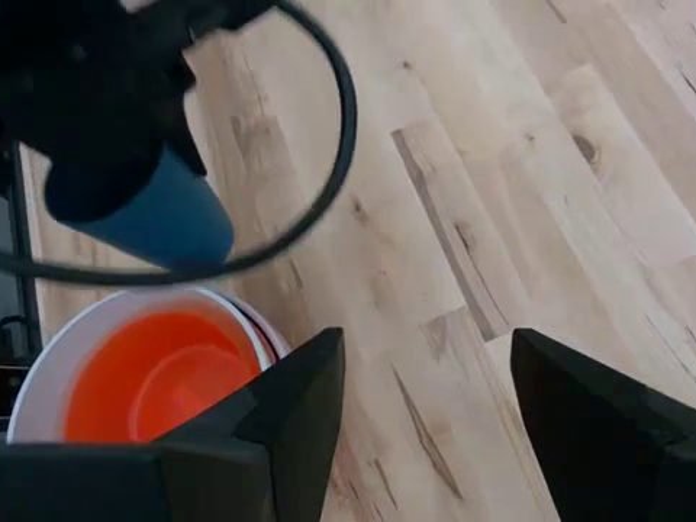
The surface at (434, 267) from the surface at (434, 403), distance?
I get 10.3 centimetres.
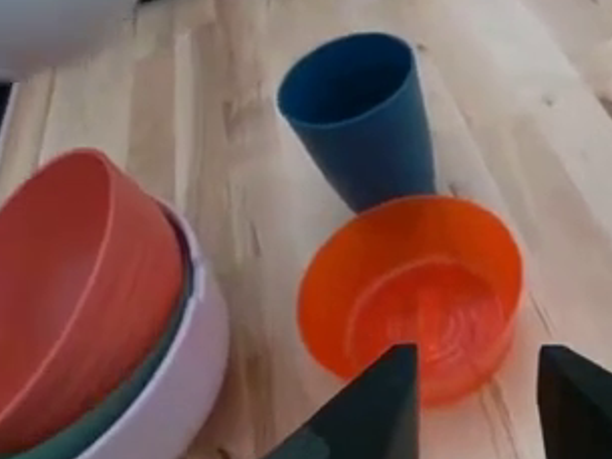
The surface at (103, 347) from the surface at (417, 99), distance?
I get 20.1 centimetres.
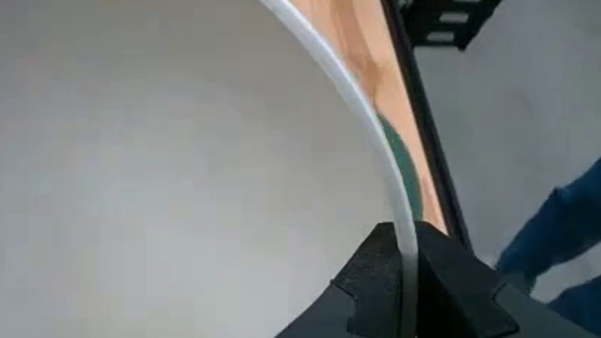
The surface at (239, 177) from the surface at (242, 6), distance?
I get 4.7 centimetres.
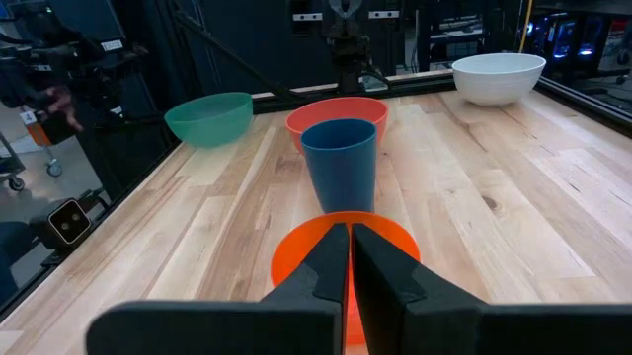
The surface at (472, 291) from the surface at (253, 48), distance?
I get 146.9 centimetres.
